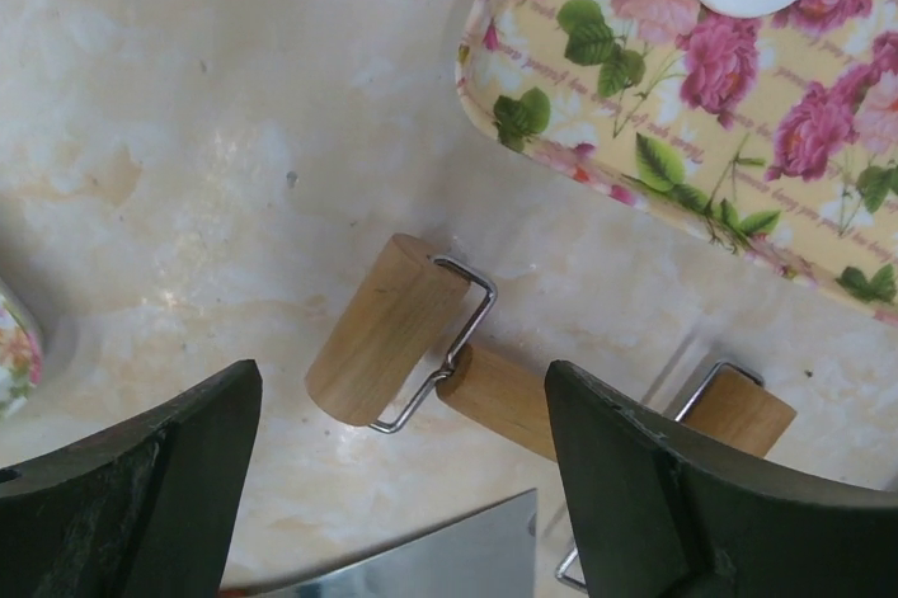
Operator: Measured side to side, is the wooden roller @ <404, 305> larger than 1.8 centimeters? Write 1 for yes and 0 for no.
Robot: 1
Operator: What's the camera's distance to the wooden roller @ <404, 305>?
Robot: 17.4 centimeters.
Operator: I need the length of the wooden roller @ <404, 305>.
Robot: 6.1 centimeters.
